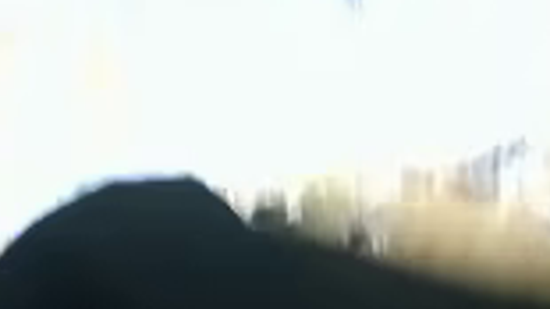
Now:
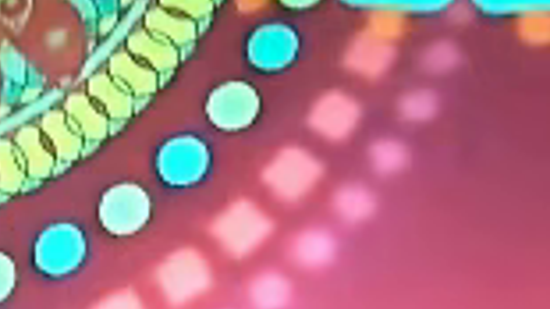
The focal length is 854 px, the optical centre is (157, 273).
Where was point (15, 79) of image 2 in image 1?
out of view
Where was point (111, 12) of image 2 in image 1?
out of view
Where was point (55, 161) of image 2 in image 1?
out of view
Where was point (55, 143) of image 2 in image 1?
out of view
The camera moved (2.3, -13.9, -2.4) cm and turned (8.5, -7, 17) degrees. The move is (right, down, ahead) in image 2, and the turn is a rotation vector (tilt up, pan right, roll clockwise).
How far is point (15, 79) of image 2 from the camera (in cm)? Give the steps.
In image 1: out of view, so can't triangulate
Depth ≈ 39.1 cm
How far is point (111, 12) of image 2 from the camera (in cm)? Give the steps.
In image 1: out of view, so can't triangulate
Depth ≈ 38.7 cm
